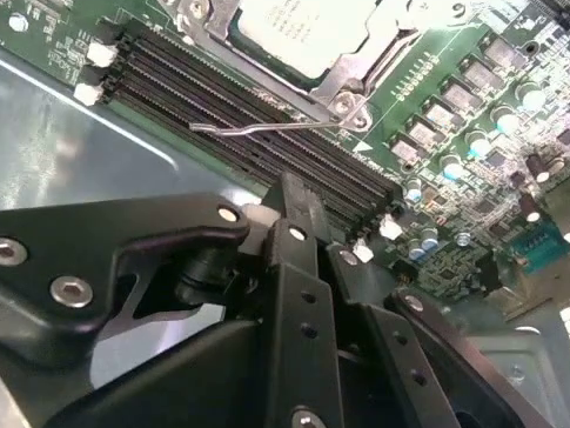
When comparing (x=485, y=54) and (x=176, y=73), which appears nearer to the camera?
(x=485, y=54)

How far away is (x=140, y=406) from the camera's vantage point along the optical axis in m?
0.063

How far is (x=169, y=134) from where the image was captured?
22.2cm

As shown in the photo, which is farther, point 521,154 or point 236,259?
point 521,154

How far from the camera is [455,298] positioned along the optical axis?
0.271m

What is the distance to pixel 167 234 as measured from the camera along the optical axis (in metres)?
0.096

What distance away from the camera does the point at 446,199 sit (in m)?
0.229

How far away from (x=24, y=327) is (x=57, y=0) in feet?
0.568

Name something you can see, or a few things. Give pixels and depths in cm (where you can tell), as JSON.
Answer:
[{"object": "thin wire lever", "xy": [236, 132]}, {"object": "cpu", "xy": [308, 1], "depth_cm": 17.2}, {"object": "green motherboard", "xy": [475, 120], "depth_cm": 20.2}]

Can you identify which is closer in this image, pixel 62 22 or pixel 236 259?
pixel 236 259

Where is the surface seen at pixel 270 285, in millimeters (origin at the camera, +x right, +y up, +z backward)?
(-3, -15, -97)

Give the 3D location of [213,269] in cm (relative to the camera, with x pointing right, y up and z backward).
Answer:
(-1.7, -1.3, -11.0)

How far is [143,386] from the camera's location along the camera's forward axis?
0.066 metres

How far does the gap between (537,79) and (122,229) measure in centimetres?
17.4

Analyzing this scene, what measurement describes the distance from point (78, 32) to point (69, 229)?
15.0 centimetres

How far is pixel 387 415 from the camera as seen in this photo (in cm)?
8.2

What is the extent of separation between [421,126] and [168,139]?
11.6 cm

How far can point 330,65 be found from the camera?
0.187 meters
